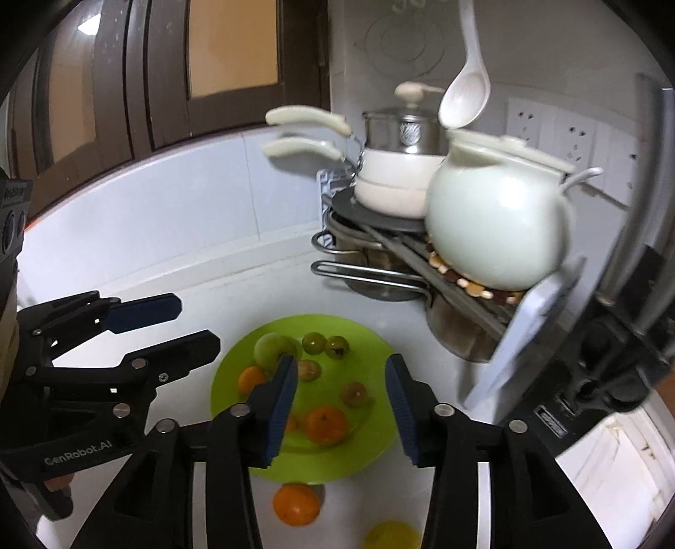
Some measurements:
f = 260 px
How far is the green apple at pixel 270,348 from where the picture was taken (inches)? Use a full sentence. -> Relative to the camera, the green apple at pixel 270,348 sits at a depth of 10.8 in.
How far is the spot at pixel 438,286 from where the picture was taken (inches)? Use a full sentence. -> Relative to the camera, the spot at pixel 438,286 sits at a depth of 9.4 in.
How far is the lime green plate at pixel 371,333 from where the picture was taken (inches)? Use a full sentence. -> Relative to the camera, the lime green plate at pixel 371,333 sits at a depth of 12.8 in.
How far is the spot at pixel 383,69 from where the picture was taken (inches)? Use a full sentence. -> Relative to the camera, the spot at pixel 383,69 sits at a depth of 12.5 in.
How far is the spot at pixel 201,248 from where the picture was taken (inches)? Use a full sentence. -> Relative to the camera, the spot at pixel 201,248 sits at a depth of 17.1 in.
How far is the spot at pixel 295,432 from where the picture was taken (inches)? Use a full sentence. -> Relative to the camera, the spot at pixel 295,432 sits at a depth of 9.4 in.
